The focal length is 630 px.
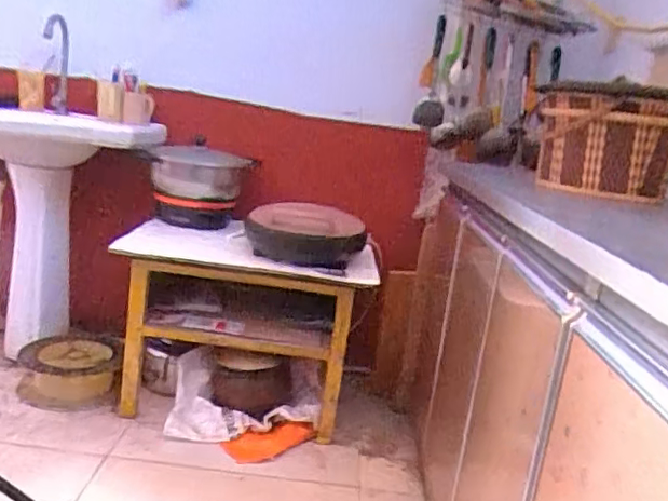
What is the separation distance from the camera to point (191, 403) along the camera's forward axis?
1.76 m

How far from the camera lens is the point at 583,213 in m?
1.26

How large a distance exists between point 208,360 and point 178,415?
0.18 m

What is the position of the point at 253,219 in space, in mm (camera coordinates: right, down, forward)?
(-227, -86, 1757)

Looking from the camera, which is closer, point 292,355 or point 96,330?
point 292,355

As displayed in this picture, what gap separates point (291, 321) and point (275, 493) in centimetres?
45.0

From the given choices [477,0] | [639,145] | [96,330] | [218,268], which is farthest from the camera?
[96,330]

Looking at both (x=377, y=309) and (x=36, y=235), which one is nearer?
(x=36, y=235)

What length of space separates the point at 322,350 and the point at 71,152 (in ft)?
2.78

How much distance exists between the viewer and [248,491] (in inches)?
60.92

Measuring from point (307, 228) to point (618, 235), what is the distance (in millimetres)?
776

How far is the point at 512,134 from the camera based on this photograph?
2.06m

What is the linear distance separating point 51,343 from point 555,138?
1.55 meters

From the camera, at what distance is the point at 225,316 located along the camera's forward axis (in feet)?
5.78

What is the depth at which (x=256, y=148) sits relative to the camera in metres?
2.45

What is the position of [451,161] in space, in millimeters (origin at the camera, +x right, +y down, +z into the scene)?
(431, -326, 2294)

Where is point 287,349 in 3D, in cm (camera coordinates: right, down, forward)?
(-12.6, 26.8, 169.7)

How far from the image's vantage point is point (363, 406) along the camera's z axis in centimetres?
222.6

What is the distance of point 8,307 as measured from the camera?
6.674 feet

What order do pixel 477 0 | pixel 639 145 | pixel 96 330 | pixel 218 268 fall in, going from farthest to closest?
pixel 96 330 > pixel 477 0 > pixel 218 268 > pixel 639 145

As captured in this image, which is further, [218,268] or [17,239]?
[17,239]

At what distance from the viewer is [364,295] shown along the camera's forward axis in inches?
85.63

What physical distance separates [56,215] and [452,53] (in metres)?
1.44
